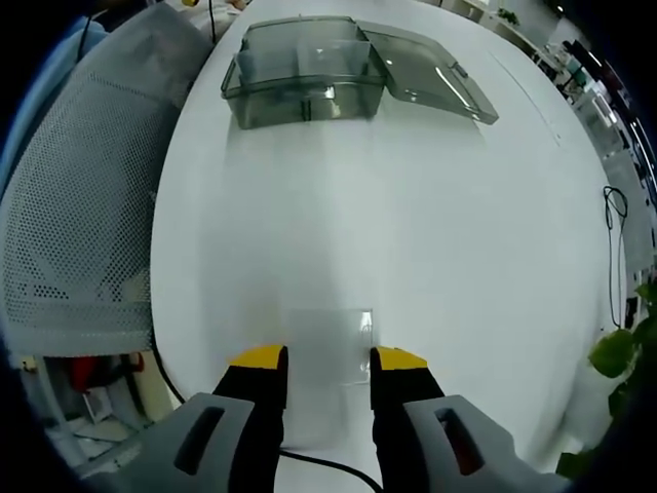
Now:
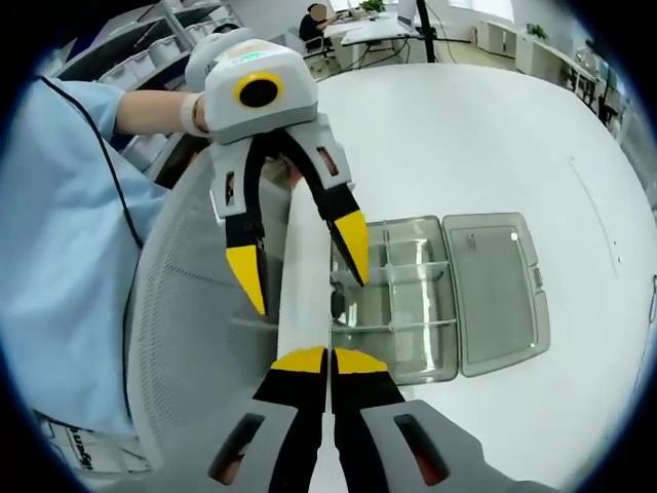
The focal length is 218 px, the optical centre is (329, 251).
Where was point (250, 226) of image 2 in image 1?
moved
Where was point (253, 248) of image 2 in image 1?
moved
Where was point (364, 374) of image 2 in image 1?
on the gripper
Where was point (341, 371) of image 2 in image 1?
on the gripper
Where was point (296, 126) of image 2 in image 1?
out of view
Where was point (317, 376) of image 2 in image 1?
on the gripper
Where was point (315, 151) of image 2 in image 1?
out of view
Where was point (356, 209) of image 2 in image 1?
out of view
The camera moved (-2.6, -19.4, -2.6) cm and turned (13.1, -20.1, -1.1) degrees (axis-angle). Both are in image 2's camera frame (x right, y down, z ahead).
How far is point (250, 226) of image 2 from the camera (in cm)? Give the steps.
Match in image 1: it moved, so can't triangulate
Estimated depth: about 13.1 cm
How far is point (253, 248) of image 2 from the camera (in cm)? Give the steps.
Match in image 1: it moved, so can't triangulate
Estimated depth: about 12.9 cm
